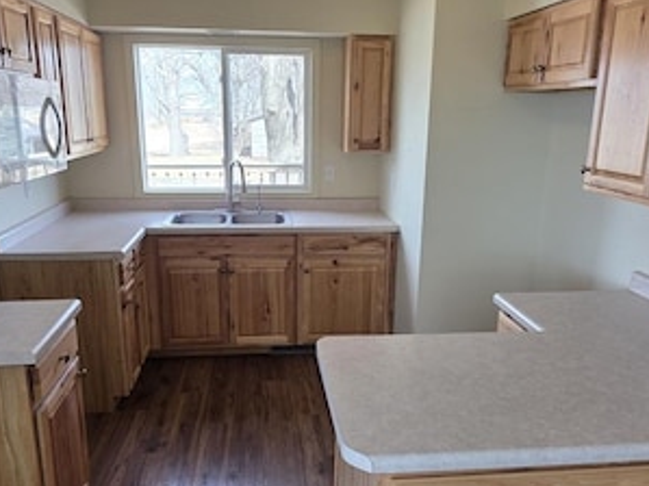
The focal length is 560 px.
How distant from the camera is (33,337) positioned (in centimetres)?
183

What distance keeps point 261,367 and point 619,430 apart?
2.71 m

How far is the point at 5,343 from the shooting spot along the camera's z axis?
1779 millimetres

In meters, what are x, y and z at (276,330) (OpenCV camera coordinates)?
(-0.33, 0.61, 3.83)

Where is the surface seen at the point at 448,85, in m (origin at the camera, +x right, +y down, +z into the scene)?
(0.67, -0.85, 3.07)

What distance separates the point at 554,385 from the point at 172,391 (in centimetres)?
249

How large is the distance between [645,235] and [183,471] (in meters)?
2.33

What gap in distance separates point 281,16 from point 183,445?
108 inches

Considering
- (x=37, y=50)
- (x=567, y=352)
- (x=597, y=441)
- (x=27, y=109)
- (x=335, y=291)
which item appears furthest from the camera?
(x=335, y=291)

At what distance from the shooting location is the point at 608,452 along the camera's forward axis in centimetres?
130

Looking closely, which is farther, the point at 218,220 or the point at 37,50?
the point at 218,220

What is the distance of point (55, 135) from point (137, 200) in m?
1.59

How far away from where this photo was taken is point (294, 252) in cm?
372

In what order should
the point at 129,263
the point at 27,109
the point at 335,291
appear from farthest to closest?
the point at 335,291
the point at 129,263
the point at 27,109

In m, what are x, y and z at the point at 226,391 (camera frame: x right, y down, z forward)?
(-0.61, 0.93, 3.43)

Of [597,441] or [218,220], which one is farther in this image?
[218,220]

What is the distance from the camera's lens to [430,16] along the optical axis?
308cm

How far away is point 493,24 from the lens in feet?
10.0

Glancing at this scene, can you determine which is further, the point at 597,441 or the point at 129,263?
the point at 129,263

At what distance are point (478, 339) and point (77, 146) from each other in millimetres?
2515

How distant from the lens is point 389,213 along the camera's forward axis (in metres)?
4.07

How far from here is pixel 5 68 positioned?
235cm

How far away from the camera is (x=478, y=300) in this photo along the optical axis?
336 centimetres
